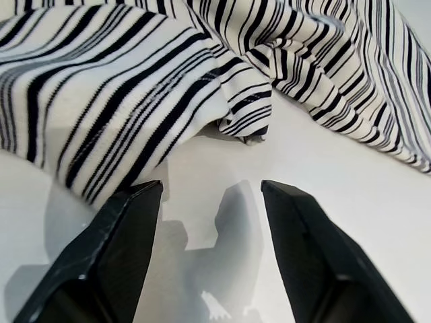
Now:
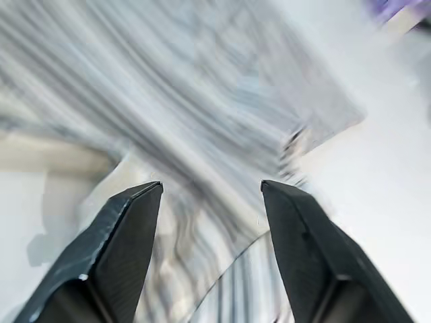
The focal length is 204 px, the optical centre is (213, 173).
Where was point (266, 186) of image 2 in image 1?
on the gripper
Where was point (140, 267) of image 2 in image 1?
on the gripper
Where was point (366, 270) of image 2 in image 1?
on the gripper
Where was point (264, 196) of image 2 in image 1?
on the gripper
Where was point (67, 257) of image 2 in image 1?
on the gripper
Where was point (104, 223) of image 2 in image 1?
on the gripper
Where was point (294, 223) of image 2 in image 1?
on the gripper
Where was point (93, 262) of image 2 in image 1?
on the gripper
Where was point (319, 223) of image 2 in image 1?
on the gripper
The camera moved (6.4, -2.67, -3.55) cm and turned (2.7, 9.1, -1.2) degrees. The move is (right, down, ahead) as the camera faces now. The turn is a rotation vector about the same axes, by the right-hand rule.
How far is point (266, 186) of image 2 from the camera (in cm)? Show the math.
Same point in image 1: it moves with the camera, so can't triangulate
Depth by eye ~ 9.5 cm
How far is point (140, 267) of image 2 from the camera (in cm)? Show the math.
Same point in image 1: it moves with the camera, so can't triangulate
Depth by eye ~ 7.7 cm
